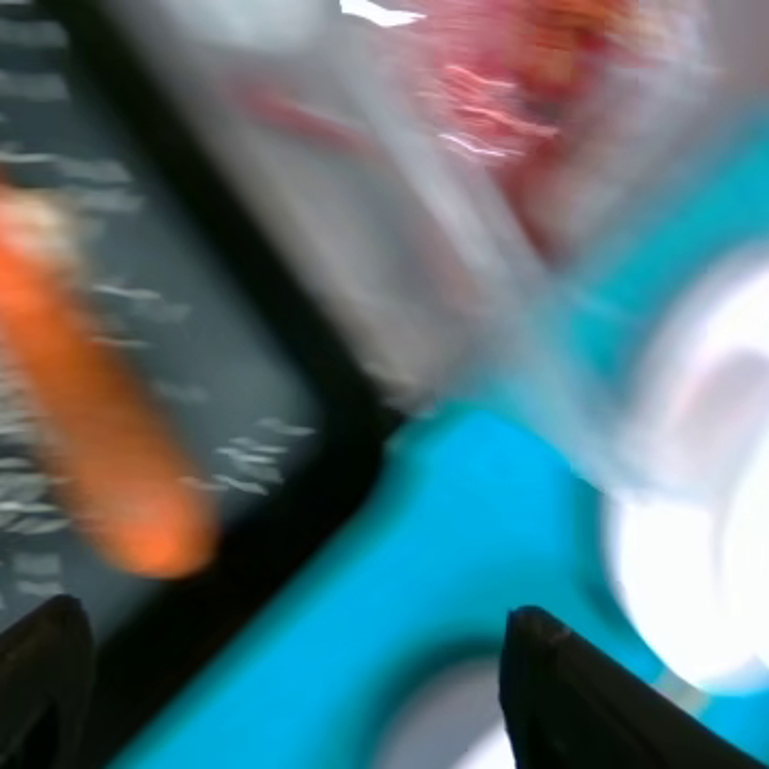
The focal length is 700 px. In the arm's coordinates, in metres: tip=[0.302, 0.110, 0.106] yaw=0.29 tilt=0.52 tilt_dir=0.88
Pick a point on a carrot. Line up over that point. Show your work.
Carrot: pixel (41, 396)
Where the gripper would land: (124, 444)
Error right in the image ≈ -0.022 m
Error up in the image ≈ 0.015 m
Image right, in the arm's axes = (cos(yaw), sin(yaw)) = (cos(0.29), sin(0.29)) = (0.958, 0.286)
Image up, in the arm's axes = (-sin(yaw), cos(yaw)) = (-0.286, 0.958)
Move = error right * image right + error up * image up = -0.022 * (0.958, 0.286) + 0.015 * (-0.286, 0.958) = (-0.025, 0.008) m
Target = tip + move = (0.302, 0.110) + (-0.025, 0.008) = (0.277, 0.118) m
Distance to move = sqrt((-0.025)^2 + 0.008^2) = 0.026 m
Lined up before the move (within 0.02 m)? 0.026 >= 0.02, so no
